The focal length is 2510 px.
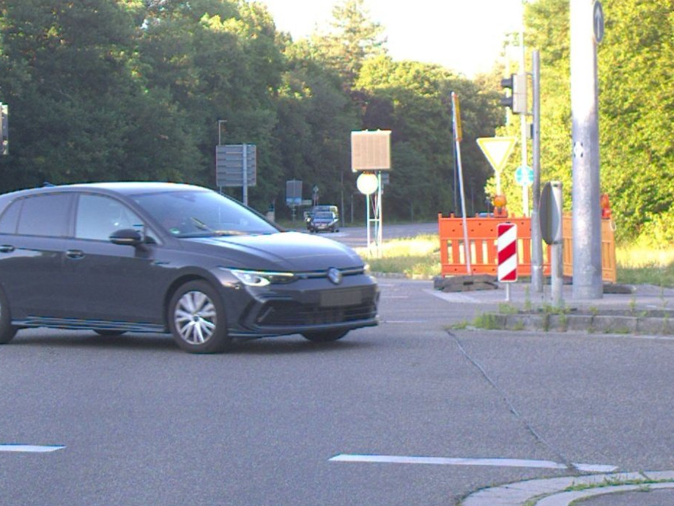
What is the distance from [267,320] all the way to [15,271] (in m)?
2.65

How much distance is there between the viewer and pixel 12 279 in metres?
22.4

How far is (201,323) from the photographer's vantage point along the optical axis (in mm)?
21033

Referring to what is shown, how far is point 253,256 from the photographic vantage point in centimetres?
2129

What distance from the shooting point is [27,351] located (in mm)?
21673

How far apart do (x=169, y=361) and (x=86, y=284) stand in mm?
2090

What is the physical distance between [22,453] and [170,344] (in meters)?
7.18

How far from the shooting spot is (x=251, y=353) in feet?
69.0

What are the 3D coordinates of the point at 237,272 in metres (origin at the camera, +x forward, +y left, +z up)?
(21.04, 0.83, -0.16)

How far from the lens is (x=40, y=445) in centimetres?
1430

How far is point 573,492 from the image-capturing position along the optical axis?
12290mm

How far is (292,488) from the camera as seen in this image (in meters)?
12.3

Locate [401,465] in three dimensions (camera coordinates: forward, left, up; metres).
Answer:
(13.10, -0.33, -1.10)

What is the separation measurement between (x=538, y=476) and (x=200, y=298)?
855 cm

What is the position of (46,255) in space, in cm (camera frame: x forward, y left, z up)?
(2230, 259, -2)

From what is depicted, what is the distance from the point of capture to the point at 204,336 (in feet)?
68.9
